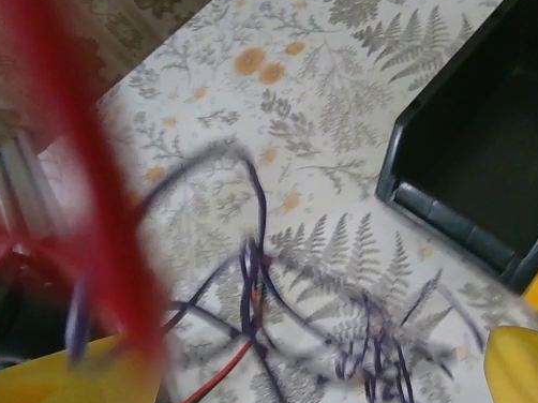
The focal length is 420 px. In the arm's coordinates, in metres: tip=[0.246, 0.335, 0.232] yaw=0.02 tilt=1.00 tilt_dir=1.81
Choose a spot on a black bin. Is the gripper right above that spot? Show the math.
Black bin: at (508, 136)
Going straight down, the gripper lands at: (427, 400)
Offset right in the image ≈ 0.090 m
Offset up in the image ≈ 0.182 m
Image right, in the arm's axes = (cos(yaw), sin(yaw)) = (cos(0.02), sin(0.02)) = (1.000, 0.020)
Image up, in the arm's axes = (-sin(yaw), cos(yaw)) = (-0.020, 1.000)
Move = offset right × image right + offset up × image up = 0.090 × (1.000, 0.020) + 0.182 × (-0.020, 1.000) = (0.086, 0.184) m
Goal = tip + move = (0.246, 0.335) + (0.086, 0.184) = (0.332, 0.519) m
Distance to move = √(0.086² + 0.184²) = 0.203 m
Lined up (within 0.02 m)? 0.203 ≥ 0.02, so no
